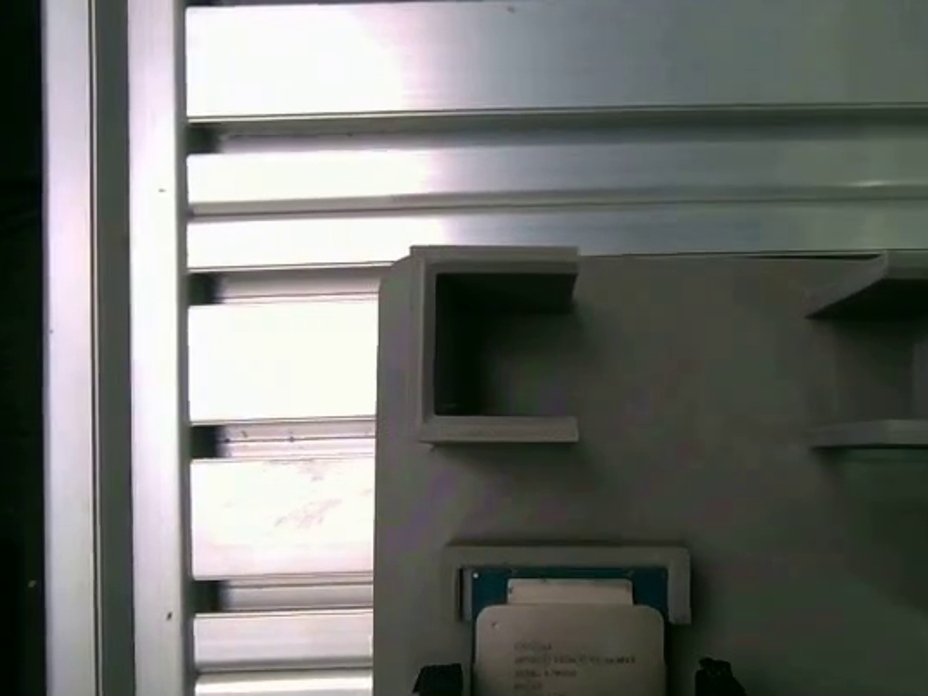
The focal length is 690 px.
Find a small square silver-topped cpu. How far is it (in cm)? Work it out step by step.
Location: (567, 674)
Edges: (476, 690), (664, 690)
Apparent size = 664 − 476 = 188 px
True size ≈ 4.2 cm
Distance from the camera = focal length × true size / apparent size = 690 × 4.2 / 188 = 15.4 cm
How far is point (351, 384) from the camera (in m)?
0.178
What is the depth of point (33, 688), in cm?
17.6
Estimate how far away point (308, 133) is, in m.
0.183
